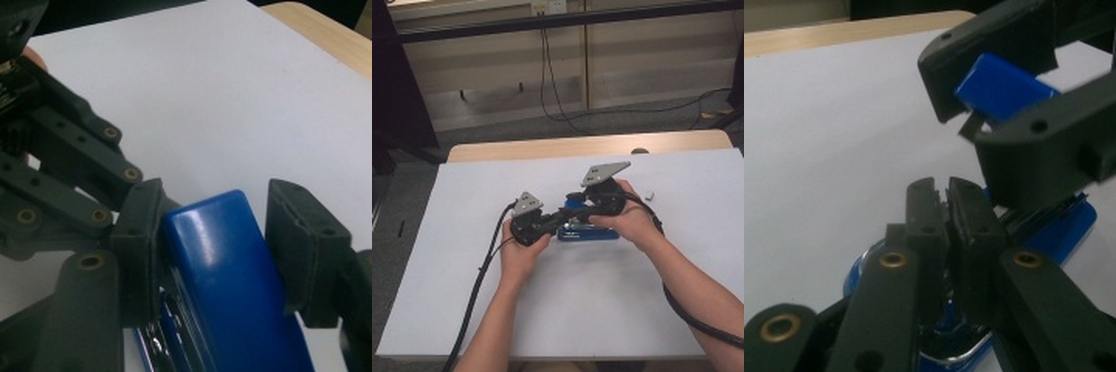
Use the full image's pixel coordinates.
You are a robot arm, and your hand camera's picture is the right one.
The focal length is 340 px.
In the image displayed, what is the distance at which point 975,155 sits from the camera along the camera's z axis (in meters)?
0.220

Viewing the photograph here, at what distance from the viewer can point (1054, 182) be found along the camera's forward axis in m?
0.068

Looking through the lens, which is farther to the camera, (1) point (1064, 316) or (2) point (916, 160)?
(2) point (916, 160)

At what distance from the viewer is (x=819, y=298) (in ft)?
0.417

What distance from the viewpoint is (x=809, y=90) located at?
0.238 metres

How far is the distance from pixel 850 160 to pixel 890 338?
6.33 inches

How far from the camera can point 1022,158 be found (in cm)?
6.4

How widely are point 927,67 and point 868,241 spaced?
88 mm

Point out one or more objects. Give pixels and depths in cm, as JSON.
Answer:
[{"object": "stapler", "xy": [1051, 233], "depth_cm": 16.1}]

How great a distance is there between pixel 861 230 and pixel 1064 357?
0.414ft

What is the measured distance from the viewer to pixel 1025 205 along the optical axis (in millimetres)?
73

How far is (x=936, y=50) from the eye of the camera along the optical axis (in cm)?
9.3

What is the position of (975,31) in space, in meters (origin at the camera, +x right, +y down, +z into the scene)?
(0.012, -0.042, 0.093)

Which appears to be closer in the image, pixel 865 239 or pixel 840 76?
pixel 865 239

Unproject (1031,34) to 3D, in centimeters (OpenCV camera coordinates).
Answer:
(3.0, -4.5, 10.3)

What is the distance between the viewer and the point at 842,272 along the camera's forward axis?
13.8cm

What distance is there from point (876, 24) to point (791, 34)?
4.77 inches

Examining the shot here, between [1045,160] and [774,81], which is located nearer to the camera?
[1045,160]
